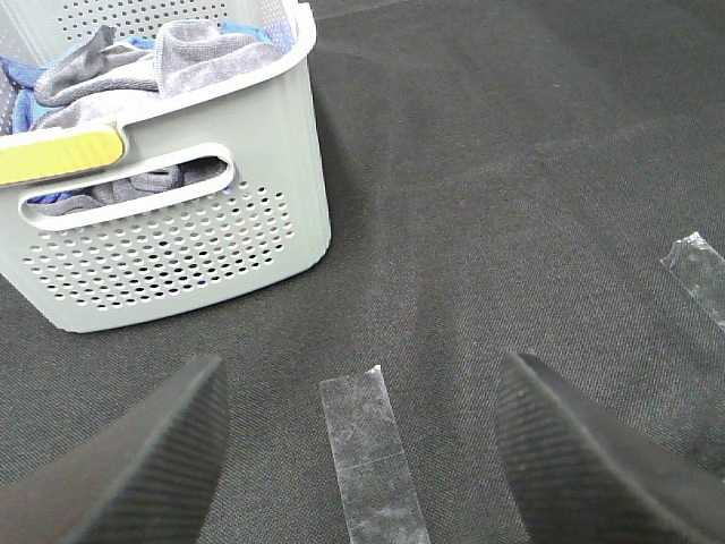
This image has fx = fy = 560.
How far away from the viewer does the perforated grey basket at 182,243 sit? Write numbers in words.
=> thirty-eight centimetres
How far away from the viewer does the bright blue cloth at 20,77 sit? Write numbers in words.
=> fifty-one centimetres
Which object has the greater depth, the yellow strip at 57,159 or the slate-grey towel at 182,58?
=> the slate-grey towel
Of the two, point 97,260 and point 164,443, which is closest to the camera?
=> point 164,443
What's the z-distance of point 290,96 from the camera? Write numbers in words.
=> thirty-three centimetres
